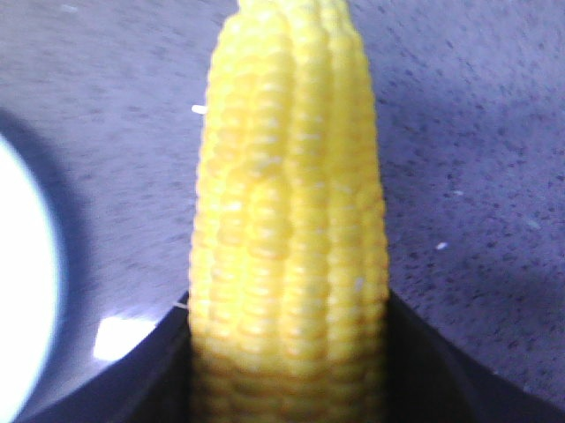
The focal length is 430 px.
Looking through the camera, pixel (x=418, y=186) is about 18.8 centimeters away.
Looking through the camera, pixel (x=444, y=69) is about 19.2 centimeters away.
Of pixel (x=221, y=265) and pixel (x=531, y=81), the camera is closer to pixel (x=221, y=265).
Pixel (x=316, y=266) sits 8.4 centimeters from the camera.
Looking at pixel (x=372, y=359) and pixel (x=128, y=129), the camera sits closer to pixel (x=372, y=359).
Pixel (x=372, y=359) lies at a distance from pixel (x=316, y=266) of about 1.9 centimeters.
